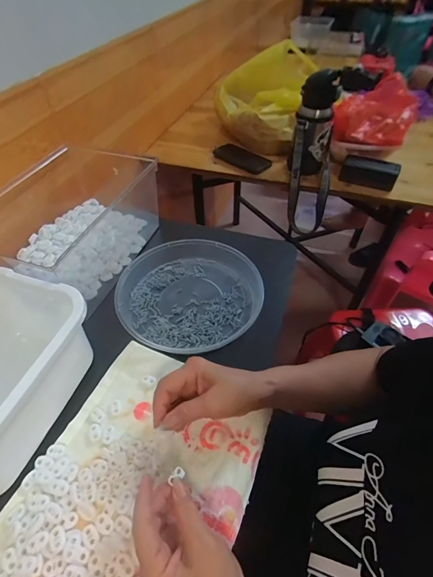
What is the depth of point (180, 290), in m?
0.515
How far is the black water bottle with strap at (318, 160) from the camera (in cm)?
80.1
